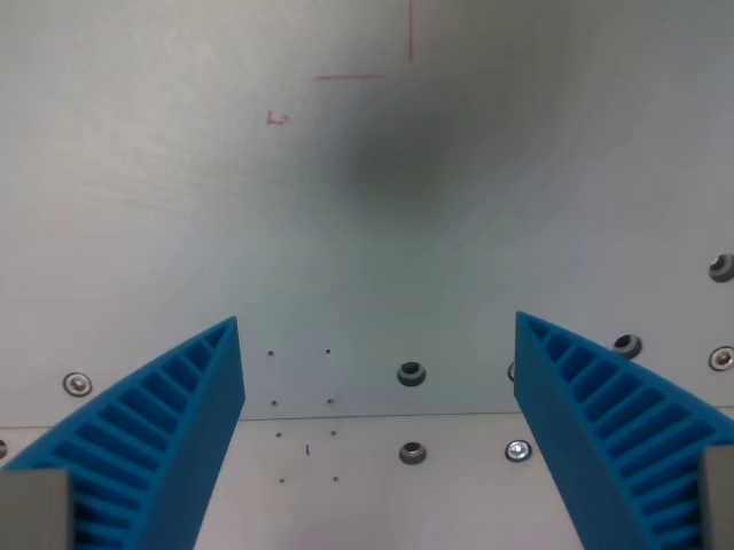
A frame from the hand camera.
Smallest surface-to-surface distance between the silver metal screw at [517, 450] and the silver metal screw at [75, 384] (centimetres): 27.1
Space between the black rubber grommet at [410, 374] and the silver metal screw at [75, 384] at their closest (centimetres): 19.4
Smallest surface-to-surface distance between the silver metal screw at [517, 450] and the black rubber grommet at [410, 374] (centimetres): 7.6
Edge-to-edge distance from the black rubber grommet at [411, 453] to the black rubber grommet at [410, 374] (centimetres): 4.4
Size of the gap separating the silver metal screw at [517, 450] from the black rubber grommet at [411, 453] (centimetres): 5.3
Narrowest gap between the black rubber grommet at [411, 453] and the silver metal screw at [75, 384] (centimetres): 20.2
